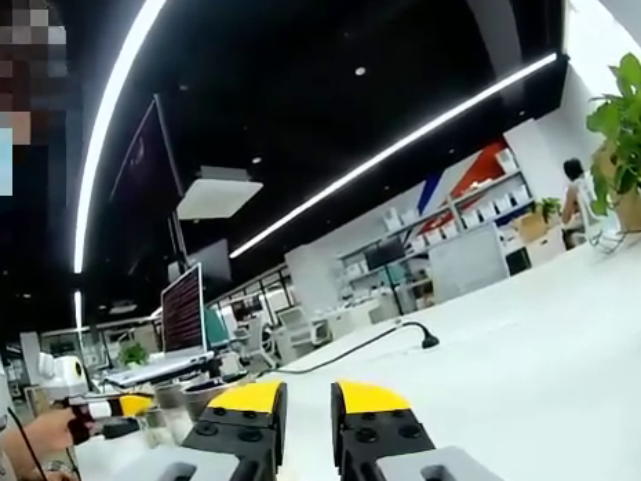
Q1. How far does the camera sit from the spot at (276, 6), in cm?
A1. 169.2 cm

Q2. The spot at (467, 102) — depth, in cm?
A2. 303.5 cm

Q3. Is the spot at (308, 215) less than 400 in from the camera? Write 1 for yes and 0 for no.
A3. 1

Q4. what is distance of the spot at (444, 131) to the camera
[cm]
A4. 425.5 cm

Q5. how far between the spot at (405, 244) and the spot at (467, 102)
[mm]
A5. 2985 mm

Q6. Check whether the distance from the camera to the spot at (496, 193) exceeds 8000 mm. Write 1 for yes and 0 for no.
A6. 0

